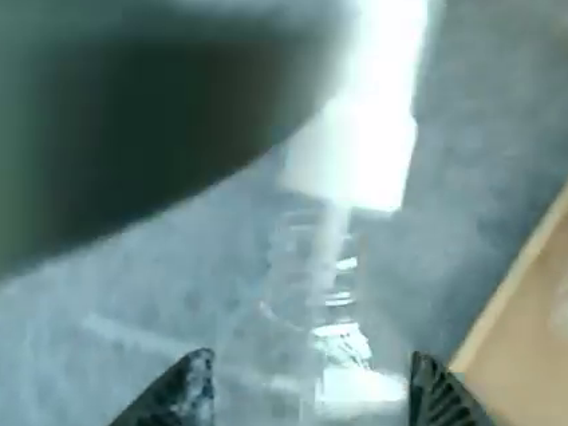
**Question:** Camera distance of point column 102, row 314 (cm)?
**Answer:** Point column 102, row 314 lies at roughly 26.6 centimetres from the camera.

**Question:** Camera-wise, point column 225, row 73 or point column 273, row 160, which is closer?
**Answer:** Of point column 225, row 73 and point column 273, row 160, the camera is closer to point column 225, row 73.

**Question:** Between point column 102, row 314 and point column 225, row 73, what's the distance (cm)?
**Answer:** The estimated distance from point column 225, row 73 to point column 102, row 314 is 17.3 centimetres.

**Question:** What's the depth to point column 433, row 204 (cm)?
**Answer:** Point column 433, row 204 appears at a camera distance of 29.4 centimetres.

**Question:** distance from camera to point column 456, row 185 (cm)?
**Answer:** Looking through the camera, point column 456, row 185 is about 30.0 centimetres away.

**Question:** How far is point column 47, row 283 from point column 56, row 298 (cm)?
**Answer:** The straight-line distance between point column 47, row 283 and point column 56, row 298 is 0.9 centimetres.

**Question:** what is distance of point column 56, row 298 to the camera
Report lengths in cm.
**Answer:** Point column 56, row 298 has a depth from the camera of 27.1 centimetres.

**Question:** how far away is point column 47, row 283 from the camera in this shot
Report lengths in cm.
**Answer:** Relative to the camera, point column 47, row 283 sits at a depth of 27.6 centimetres.

